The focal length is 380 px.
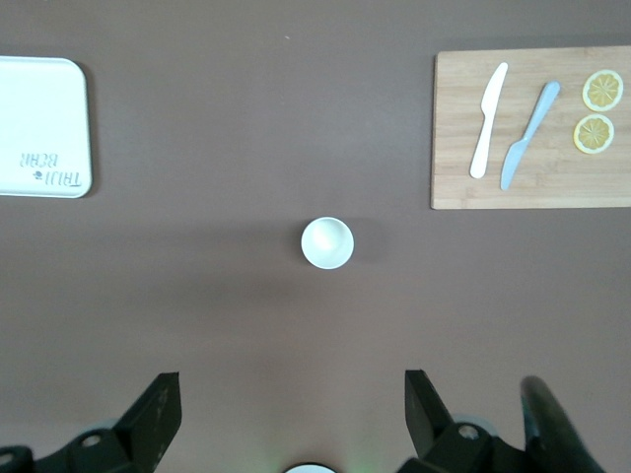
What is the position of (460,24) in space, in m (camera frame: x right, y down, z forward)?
(0.216, -0.323, 0.571)

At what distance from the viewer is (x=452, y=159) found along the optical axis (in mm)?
596

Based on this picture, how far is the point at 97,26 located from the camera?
59.5 cm

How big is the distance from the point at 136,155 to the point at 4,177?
0.759 ft

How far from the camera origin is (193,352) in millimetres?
685

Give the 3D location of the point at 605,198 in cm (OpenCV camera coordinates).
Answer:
(45.7, -6.3, 59.9)

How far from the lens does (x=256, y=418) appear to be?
2.305 feet

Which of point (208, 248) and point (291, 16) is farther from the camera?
point (208, 248)

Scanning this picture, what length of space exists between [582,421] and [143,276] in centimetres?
81.9

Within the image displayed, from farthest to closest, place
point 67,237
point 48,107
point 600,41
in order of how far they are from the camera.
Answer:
point 67,237 → point 48,107 → point 600,41

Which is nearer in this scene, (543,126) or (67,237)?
(543,126)

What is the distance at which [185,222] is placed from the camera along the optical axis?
0.644 metres

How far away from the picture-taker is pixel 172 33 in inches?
23.33

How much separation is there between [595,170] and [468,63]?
0.262m

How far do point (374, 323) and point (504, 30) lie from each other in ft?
1.659

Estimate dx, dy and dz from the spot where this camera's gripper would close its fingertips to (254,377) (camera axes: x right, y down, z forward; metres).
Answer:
(-0.103, 0.193, 0.525)

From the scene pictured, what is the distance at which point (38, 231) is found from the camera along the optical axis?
0.658 m

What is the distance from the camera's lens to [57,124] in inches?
24.34

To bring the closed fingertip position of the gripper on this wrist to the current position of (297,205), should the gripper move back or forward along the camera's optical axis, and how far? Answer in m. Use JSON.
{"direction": "forward", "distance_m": 0.467}

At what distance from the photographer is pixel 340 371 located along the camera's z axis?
0.679 meters

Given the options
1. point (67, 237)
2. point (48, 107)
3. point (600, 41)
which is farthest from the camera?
point (67, 237)

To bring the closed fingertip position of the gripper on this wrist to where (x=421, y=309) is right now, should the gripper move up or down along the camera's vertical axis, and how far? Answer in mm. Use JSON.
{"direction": "down", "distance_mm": 63}

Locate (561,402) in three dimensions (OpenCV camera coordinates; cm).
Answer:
(43.2, 29.2, 67.0)

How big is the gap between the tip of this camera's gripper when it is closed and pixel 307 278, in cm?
48.9

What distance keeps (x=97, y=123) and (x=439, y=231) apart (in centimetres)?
58.9

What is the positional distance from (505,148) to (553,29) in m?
0.186

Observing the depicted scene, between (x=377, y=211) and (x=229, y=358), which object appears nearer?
(x=377, y=211)
